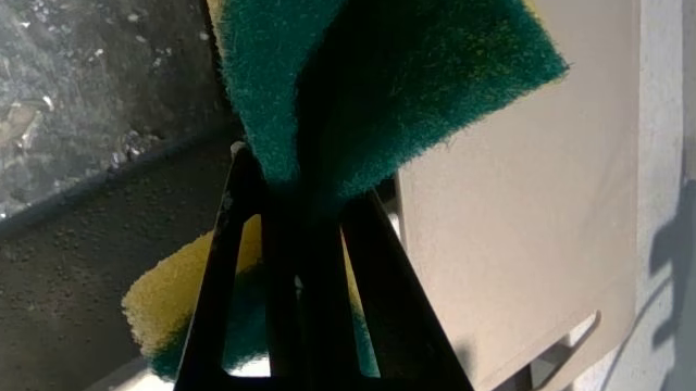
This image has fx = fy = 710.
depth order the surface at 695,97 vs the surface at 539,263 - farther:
the surface at 695,97
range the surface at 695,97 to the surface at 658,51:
6.5 centimeters
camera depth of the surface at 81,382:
31.8 centimeters
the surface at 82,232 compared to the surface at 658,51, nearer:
the surface at 82,232
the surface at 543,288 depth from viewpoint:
52.0 centimeters
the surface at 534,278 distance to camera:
51.0 centimeters
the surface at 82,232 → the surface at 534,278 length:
30.8 centimeters
